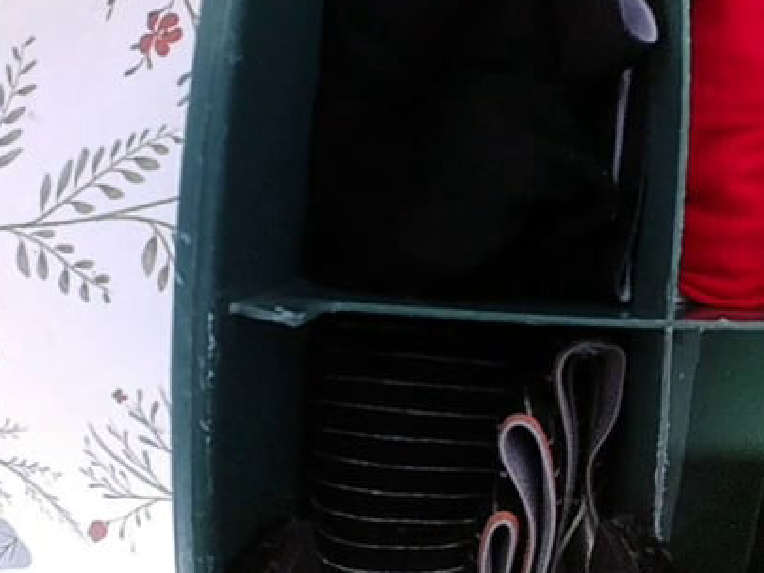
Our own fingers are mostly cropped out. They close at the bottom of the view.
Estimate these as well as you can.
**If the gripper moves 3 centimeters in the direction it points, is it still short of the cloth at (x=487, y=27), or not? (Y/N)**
Y

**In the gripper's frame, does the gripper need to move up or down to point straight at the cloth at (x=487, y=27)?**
up

